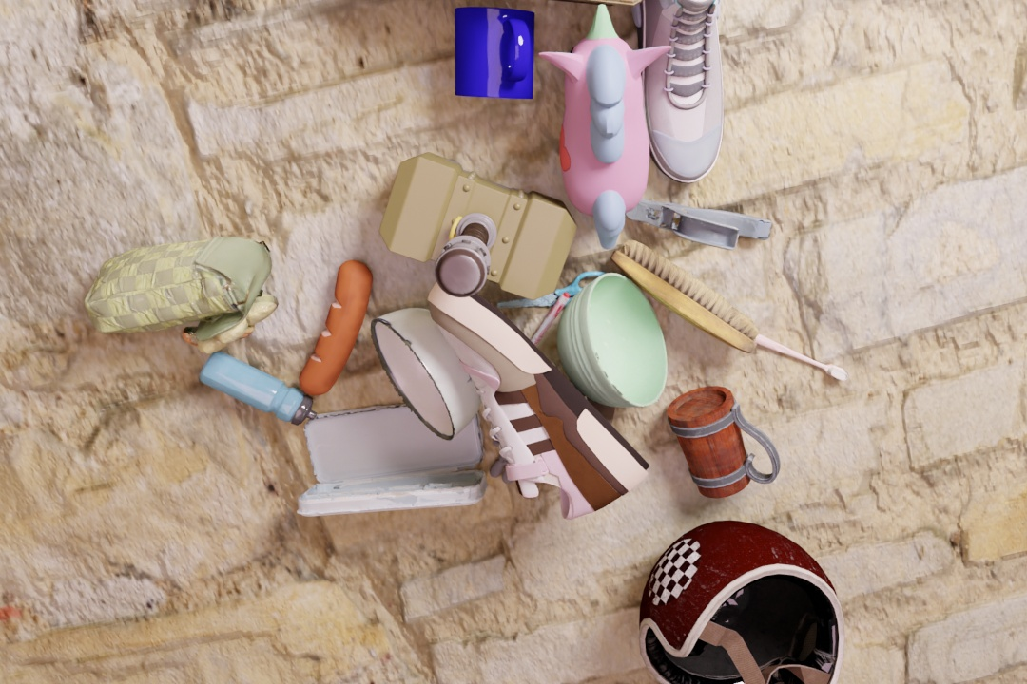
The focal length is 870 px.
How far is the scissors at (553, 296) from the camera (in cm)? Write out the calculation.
Edges: (501, 307), (602, 271)
True span across the view ≈ 12.2 cm
Span in pixels = √((602 - 501)² + (307 - 271)²) = 107 px
Distance = focal length × true span / span in pixels = 870 × 12.2 / 107 = 99.2 cm
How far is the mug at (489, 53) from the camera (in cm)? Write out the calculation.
Edges: (494, 8), (494, 97)
True span across the view ≈ 9.0 cm
Span in pixels = 97 - 8 = 89 px
Distance = focal length × true span / span in pixels = 870 × 9.0 / 89 = 88.0 cm
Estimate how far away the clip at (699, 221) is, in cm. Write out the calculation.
Edges: (628, 211), (768, 239)
True span across the view ≈ 15.6 cm
Span in pixels = √((768 - 628)² + (239 - 211)²) = 143 px
Distance = focal length × true span / span in pixels = 870 × 15.6 / 143 = 94.9 cm
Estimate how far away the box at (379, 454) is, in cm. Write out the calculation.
Edges: (297, 500), (485, 487)
True span across the view ≈ 21.4 cm
Span in pixels = √((485 - 297)² + (500 - 487)²) = 188 px
Distance = focal length × true span / span in pixels = 870 × 21.4 / 188 = 99.0 cm
